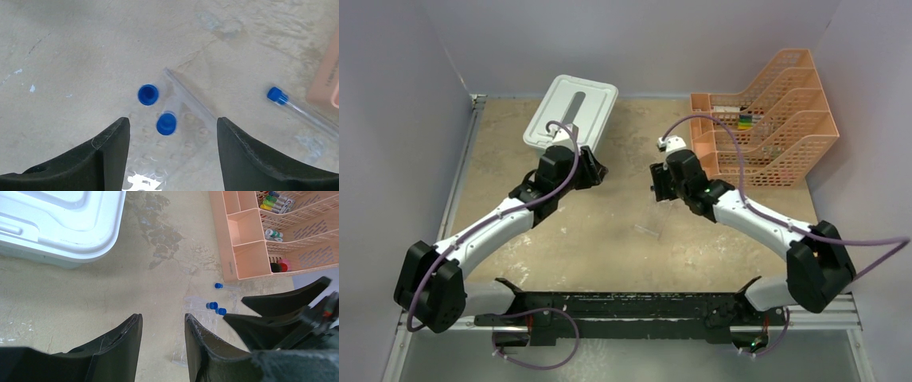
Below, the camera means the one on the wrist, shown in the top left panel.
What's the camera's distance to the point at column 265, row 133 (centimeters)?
24.4
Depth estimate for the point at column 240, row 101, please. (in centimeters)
24.3
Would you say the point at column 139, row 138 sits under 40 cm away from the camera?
Yes.
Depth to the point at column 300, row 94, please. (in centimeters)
24.1
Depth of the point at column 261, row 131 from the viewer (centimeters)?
24.4
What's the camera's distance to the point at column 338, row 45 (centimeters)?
22.3
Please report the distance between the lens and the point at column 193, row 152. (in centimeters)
24.7
